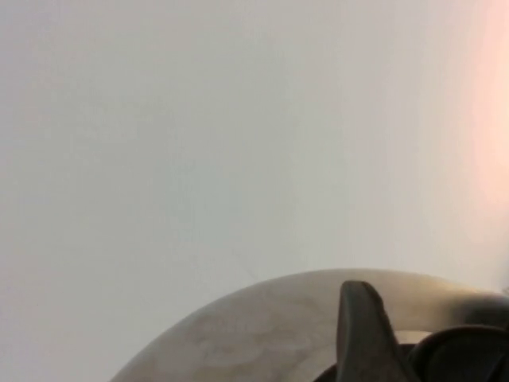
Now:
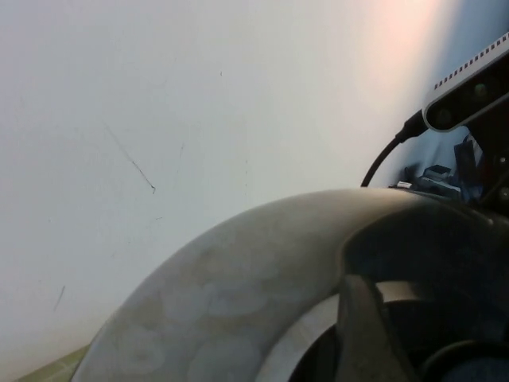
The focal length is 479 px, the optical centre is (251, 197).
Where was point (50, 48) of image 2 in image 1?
[202, 201]
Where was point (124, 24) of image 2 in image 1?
[258, 172]
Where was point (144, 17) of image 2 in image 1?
[274, 164]
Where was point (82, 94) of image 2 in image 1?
[225, 234]
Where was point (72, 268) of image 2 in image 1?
out of view
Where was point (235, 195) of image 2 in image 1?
hidden
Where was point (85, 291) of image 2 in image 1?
out of view
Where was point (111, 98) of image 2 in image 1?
[249, 234]
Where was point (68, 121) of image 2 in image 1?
[215, 258]
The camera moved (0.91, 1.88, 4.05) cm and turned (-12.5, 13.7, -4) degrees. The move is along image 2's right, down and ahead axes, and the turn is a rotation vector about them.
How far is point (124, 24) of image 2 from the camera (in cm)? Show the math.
In image 1: (258, 172)
Lens distortion: small
Corrected for the turn = (258, 172) rotated by (12.5, -13.7, 4) degrees = (145, 58)
Parallax in y = 58 - 24 = 34 px
Pixels from centre = 58 - 197 = -139 px
Depth = (focal length · move down - pixels from centre · move ahead) / parallax = (479 · 1.88 - (-139) · 4.05) / 34 = (900.52 - (-562.95)) / 34 = 1463.47 / 34 = 43.0 cm
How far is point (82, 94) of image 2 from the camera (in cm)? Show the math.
In image 1: (225, 234)
Lens distortion: small
Corrected for the turn = (225, 234) rotated by (12.5, -13.7, 4) degrees = (106, 122)
Parallax in y = 122 - 94 = 28 px
Pixels from centre = 122 - 197 = -75 px
Depth = (focal length · move down - pixels from centre · move ahead) / parallax = (479 · 1.88 - (-75) · 4.05) / 28 = (900.52 - (-303.75)) / 28 = 1204.27 / 28 = 43.0 cm
